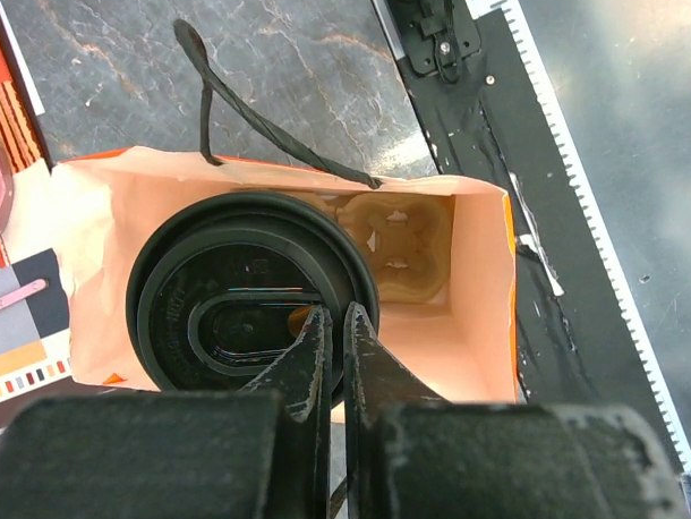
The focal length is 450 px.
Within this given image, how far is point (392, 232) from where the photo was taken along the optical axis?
443 millimetres

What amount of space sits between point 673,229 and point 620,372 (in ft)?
0.490

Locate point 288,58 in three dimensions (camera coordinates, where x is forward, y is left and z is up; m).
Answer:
(0.459, 0.060, 0.209)

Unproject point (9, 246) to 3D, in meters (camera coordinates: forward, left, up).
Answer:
(0.503, 0.385, 0.015)

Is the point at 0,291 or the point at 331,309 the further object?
the point at 0,291

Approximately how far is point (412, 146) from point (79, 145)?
36.7 centimetres

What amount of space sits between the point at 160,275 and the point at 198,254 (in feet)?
0.046

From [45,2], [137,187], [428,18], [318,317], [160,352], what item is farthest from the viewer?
[45,2]

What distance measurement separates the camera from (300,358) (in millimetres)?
97

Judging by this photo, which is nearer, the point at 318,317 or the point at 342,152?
the point at 318,317

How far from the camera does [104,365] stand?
0.220 m

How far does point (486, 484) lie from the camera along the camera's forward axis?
30 mm

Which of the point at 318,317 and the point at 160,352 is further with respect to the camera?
the point at 160,352

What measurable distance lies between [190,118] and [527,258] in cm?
38.1

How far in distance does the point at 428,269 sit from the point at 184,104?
12.27 inches

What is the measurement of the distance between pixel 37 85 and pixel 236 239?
0.500 meters

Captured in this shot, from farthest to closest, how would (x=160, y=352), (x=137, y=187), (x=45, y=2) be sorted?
(x=45, y=2) → (x=137, y=187) → (x=160, y=352)

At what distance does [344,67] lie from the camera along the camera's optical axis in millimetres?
454

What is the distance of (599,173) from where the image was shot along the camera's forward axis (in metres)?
0.432

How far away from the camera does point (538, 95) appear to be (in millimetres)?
433

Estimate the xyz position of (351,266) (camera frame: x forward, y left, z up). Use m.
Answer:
(0.157, -0.002, -0.003)

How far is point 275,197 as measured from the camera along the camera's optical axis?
15.4 centimetres

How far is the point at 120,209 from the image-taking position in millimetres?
228
